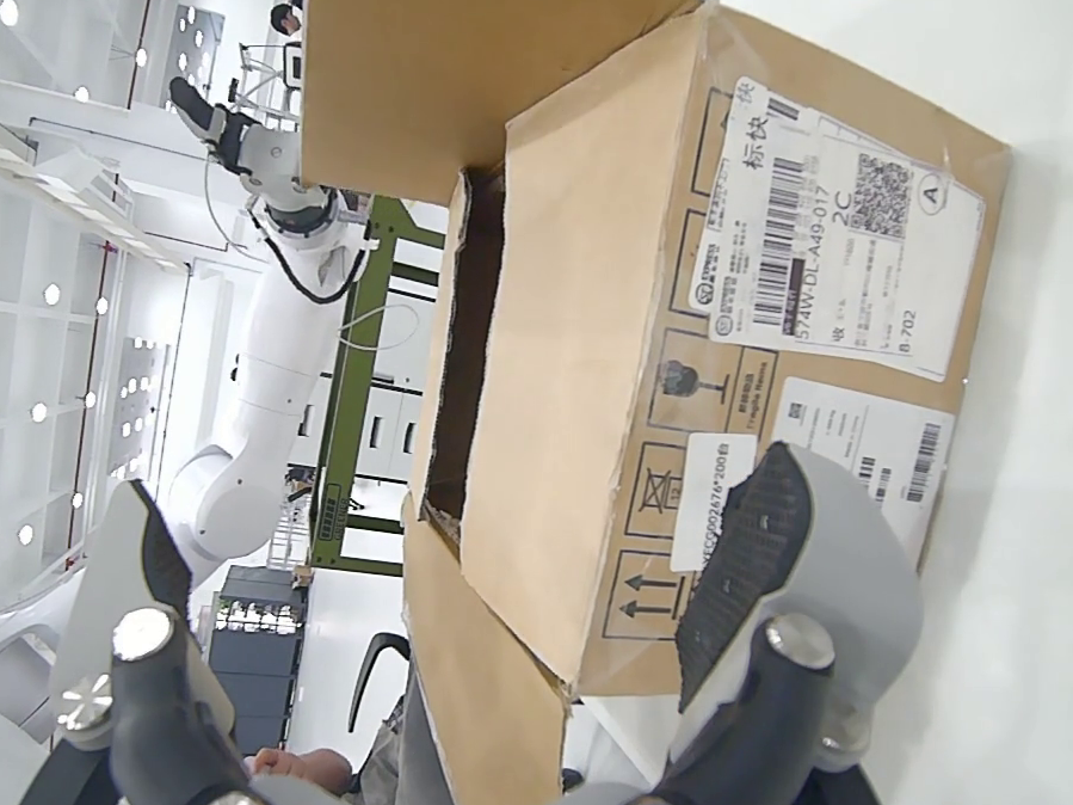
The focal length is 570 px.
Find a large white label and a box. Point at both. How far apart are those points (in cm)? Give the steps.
Large white label: at (838, 246), depth ≈ 19.3 cm
Box: at (716, 241), depth ≈ 18.1 cm
Difference across the image ≈ 5.1 cm
Depth difference = 19.3 − 18.1 = 1.2 cm
Straight-line distance = √(difference across the image² + depth difference²) = √(5.1² + 1.2²) = 5.2 cm
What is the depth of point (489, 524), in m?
0.275
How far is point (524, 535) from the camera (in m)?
0.243
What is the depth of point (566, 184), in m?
0.232
